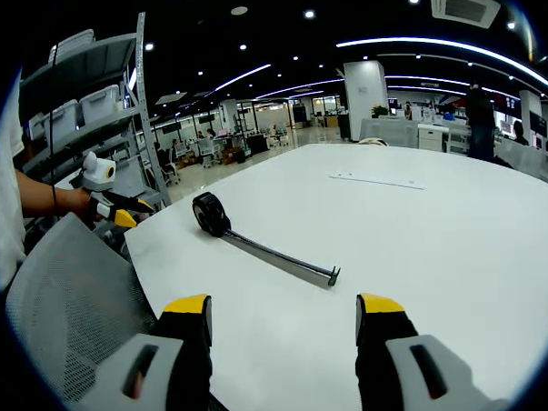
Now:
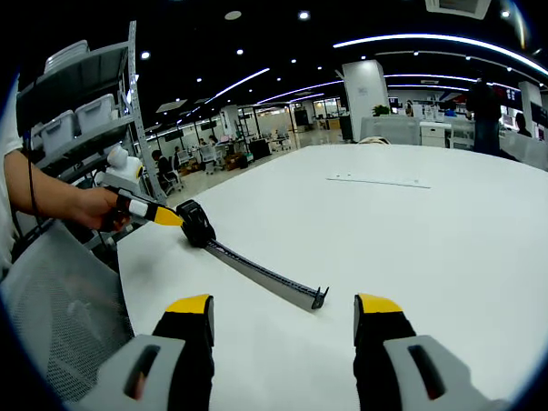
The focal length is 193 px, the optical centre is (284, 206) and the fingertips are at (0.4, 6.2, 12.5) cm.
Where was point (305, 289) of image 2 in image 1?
[319, 271]
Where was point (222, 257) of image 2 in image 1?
[240, 245]
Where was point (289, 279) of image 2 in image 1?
[304, 262]
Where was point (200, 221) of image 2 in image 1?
[218, 212]
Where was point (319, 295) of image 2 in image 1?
[333, 275]
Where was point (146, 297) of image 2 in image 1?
[163, 284]
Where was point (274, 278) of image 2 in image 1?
[290, 263]
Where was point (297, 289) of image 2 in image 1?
[312, 271]
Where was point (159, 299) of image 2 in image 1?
[176, 286]
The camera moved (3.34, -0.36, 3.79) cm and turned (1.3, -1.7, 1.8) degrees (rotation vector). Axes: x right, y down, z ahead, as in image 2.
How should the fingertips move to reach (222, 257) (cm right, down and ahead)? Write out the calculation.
Same point in image 1: (240, 245)
Lens distortion: too large to triangulate
Depth ≈ 29.8 cm
Right of the camera ≈ -10.4 cm
Down from the camera ≈ 8.5 cm
Offset = (right, down, depth) − fingertips = (-10.4, 8.5, 29.8) − (0.4, 6.2, 12.5) = (-10.8, 2.3, 17.3) cm
If I closed now, would that point be between the fingertips? no
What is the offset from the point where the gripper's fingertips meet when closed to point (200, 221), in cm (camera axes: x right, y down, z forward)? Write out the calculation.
Same point in image 1: (218, 212)
Lens distortion: too large to triangulate
Depth ≈ 33.1 cm
Right of the camera ≈ -15.6 cm
Down from the camera ≈ 2.8 cm
Offset = (right, down, depth) − fingertips = (-15.6, 2.8, 33.1) − (0.4, 6.2, 12.5) = (-16.0, -3.4, 20.6) cm
If I closed now, would that point be between the fingertips? no
